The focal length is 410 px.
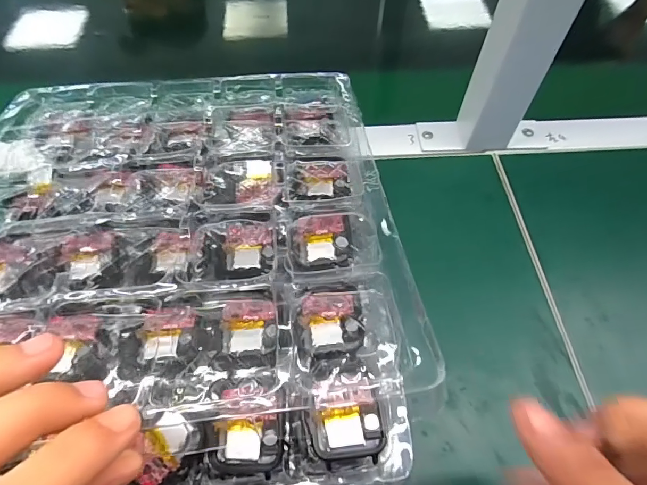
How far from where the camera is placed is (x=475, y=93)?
349mm

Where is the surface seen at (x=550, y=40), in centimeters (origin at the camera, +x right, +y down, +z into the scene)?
(16.2, -14.3, 28.8)

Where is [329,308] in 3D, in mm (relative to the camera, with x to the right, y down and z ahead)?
(4, 39, 236)

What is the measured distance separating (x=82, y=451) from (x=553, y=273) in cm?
71.5

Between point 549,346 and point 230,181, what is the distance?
250 millimetres

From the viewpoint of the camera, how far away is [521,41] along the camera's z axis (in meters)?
0.28

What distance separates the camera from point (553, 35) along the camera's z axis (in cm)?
28.5

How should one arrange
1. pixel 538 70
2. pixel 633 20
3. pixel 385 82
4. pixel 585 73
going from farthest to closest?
pixel 585 73 → pixel 633 20 → pixel 385 82 → pixel 538 70

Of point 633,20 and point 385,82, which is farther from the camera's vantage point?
point 633,20

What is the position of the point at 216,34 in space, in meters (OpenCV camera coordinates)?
(-0.327, -0.634, 1.237)

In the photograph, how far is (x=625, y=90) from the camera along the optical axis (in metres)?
0.97

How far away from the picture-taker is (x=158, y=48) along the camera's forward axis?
46.26 inches

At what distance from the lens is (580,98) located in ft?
3.62

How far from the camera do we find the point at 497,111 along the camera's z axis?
33.6 cm

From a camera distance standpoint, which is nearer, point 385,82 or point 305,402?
point 305,402

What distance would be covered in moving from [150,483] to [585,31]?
1.42 meters

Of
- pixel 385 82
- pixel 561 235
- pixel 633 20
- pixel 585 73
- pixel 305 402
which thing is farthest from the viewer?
pixel 585 73

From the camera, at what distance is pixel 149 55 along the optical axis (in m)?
1.19

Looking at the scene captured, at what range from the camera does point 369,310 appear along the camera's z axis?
0.750 feet

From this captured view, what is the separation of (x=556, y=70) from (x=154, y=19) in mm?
1165

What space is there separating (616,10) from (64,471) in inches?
54.67

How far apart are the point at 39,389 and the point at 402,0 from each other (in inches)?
29.48

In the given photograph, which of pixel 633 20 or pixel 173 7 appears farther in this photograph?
pixel 173 7
